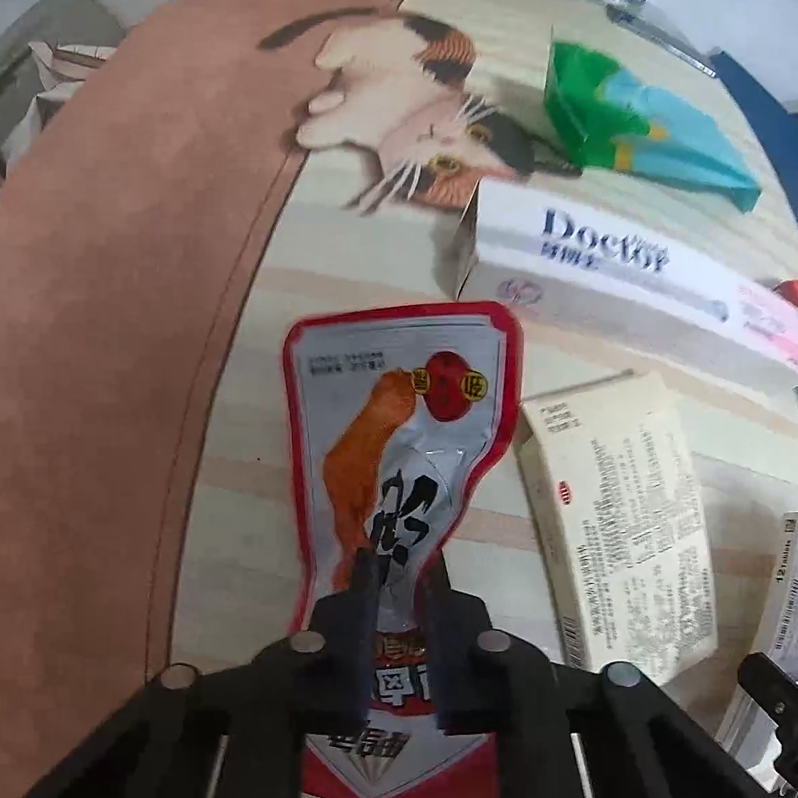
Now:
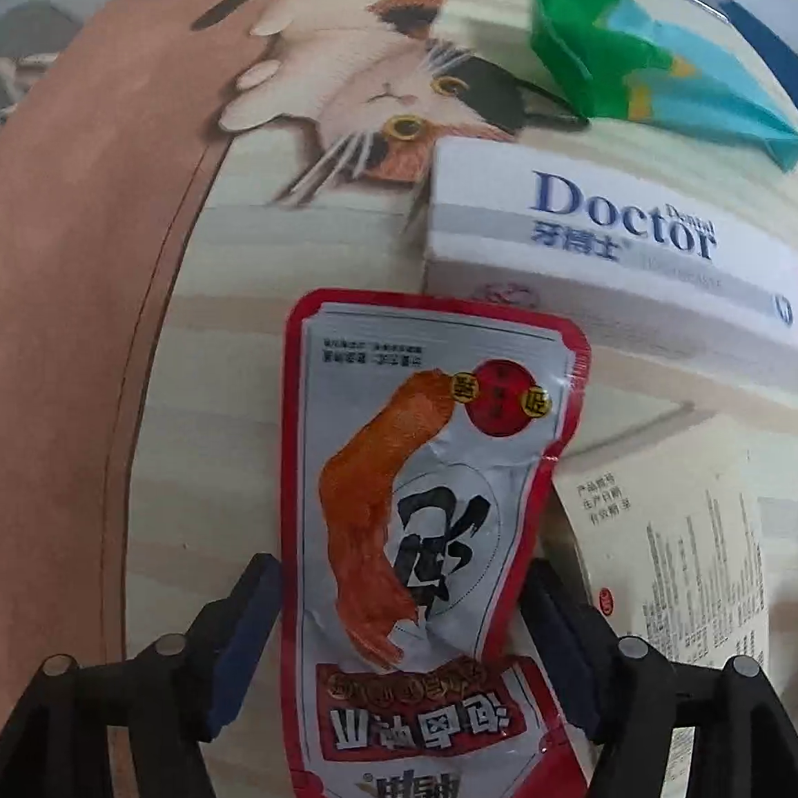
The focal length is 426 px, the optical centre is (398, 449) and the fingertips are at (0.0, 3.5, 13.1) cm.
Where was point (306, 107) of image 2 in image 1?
[368, 137]
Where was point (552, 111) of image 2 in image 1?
[555, 161]
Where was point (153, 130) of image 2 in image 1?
[235, 131]
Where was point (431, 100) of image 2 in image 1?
[464, 144]
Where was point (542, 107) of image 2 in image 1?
[548, 157]
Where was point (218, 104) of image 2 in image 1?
[293, 121]
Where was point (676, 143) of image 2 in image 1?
[650, 189]
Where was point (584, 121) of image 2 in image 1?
[578, 170]
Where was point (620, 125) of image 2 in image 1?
[606, 173]
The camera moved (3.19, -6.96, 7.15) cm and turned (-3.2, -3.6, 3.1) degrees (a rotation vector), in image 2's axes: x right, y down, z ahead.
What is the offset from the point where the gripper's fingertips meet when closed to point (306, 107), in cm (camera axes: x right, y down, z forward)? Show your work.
Same point in image 1: (368, 137)
Lens distortion: too large to triangulate
Depth by eye ≈ 13.6 cm
Right of the camera ≈ -3.9 cm
Down from the camera ≈ -14.7 cm
From the fingertips = (right, down, depth) - fingertips = (-3.9, -14.7, 13.6) - (0.0, 3.5, 13.1) = (-3.9, -18.2, 0.5) cm
Between the fingers? no
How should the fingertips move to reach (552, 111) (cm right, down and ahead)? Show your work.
Same point in image 1: (555, 161)
Lens distortion: too large to triangulate
Depth by eye ≈ 13.6 cm
Right of the camera ≈ 6.9 cm
Down from the camera ≈ -15.1 cm
From the fingertips = (right, down, depth) - fingertips = (6.9, -15.1, 13.6) - (0.0, 3.5, 13.1) = (6.9, -18.6, 0.5) cm
Between the fingers? no
